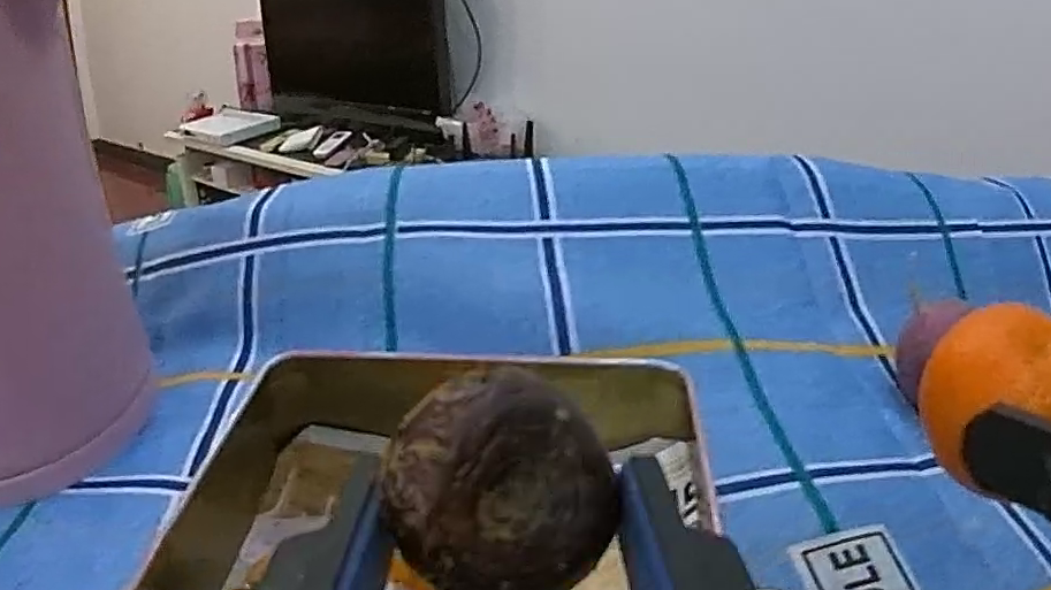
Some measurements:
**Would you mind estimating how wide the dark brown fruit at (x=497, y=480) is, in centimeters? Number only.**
3.8

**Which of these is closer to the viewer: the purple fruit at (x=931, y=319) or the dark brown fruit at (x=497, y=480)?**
dark brown fruit

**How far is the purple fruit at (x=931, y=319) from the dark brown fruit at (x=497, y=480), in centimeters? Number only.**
24.2

